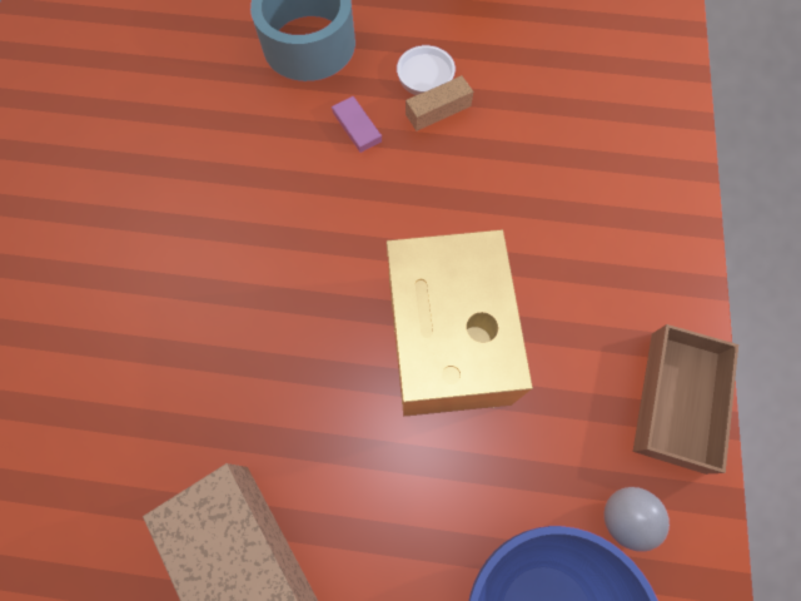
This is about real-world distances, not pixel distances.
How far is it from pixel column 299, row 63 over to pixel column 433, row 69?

134 mm

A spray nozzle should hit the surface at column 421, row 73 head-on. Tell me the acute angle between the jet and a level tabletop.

90°

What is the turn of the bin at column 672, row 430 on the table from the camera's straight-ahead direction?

18°

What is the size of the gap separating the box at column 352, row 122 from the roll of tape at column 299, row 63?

42 mm

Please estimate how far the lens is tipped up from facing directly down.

20°

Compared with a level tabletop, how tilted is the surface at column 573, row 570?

38°

